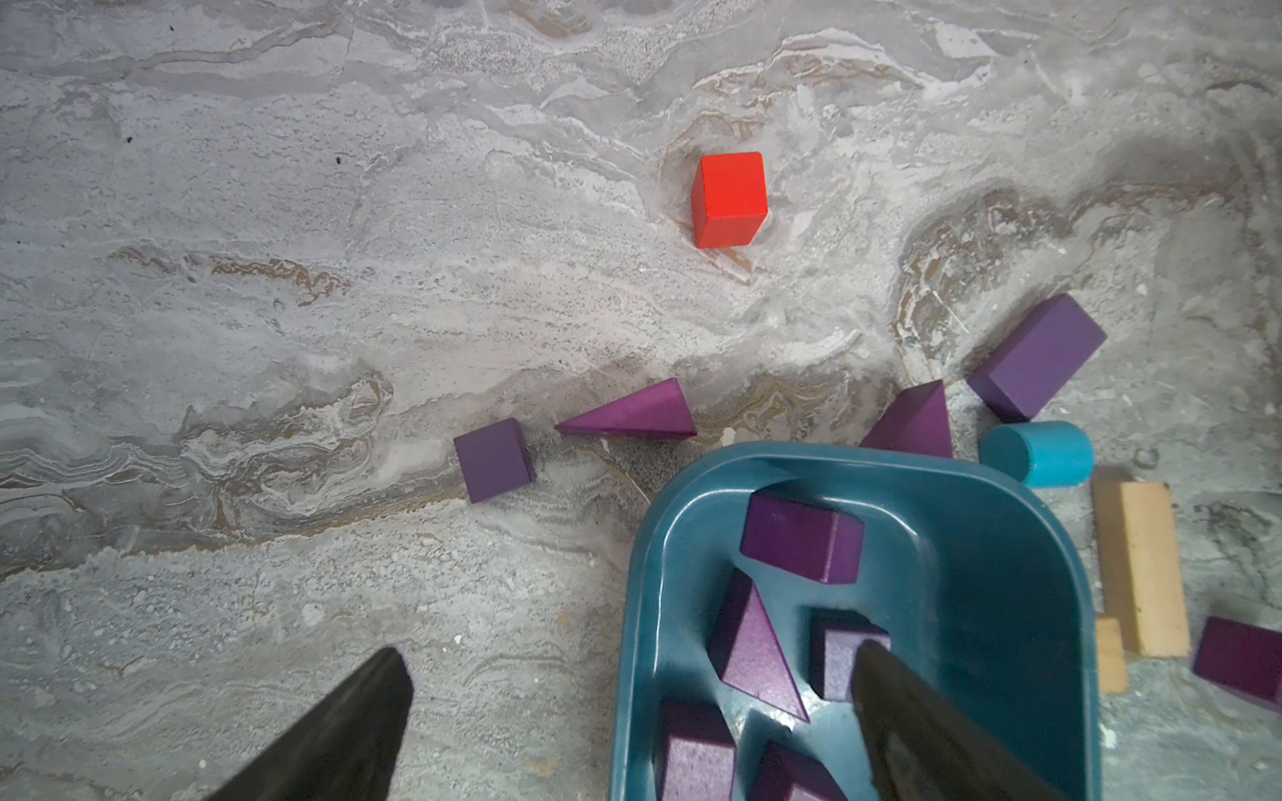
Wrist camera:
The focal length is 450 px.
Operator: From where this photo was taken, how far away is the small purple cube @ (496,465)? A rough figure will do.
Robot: 8 in
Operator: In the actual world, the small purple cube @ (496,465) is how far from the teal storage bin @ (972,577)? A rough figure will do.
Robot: 8 in
